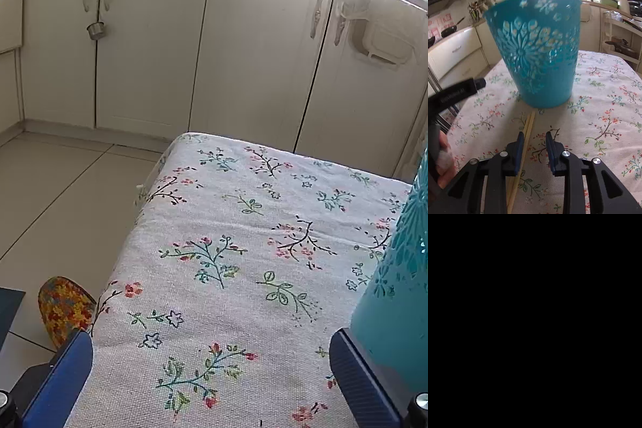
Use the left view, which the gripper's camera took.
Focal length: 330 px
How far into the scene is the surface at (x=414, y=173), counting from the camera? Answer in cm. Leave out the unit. 87.8
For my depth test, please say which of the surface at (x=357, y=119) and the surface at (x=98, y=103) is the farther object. surface at (x=98, y=103)
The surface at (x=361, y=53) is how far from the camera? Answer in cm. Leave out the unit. 84.4
